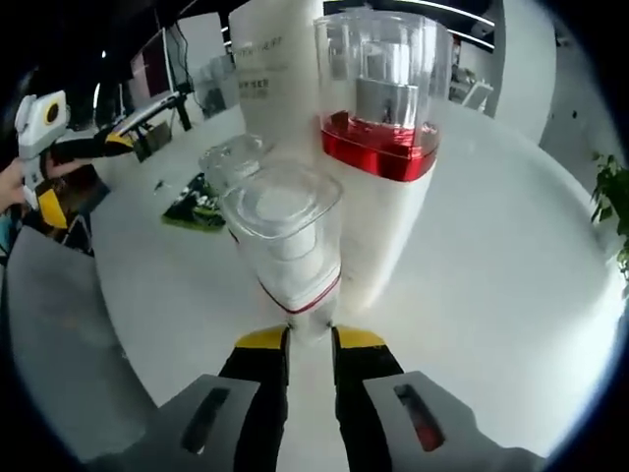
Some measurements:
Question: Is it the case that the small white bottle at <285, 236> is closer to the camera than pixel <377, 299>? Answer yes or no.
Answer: Yes.

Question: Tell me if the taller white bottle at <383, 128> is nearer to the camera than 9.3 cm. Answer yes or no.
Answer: Yes.

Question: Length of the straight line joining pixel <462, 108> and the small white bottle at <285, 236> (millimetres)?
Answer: 945 mm.

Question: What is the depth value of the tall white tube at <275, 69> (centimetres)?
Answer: 5.8 cm.

